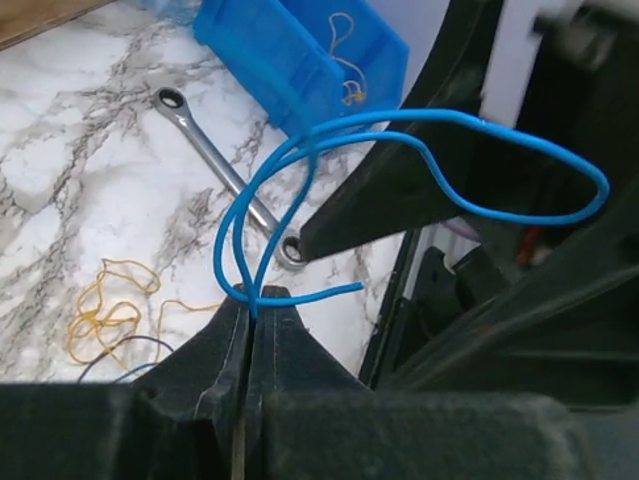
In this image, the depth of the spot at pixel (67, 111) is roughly 0.45 meters.
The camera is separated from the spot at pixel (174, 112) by 0.51 meters.
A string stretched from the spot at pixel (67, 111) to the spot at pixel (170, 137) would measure 0.10 meters.
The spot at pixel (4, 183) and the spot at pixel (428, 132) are 0.34 meters apart.
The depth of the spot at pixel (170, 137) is 0.50 meters.
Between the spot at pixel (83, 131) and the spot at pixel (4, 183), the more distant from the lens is the spot at pixel (83, 131).
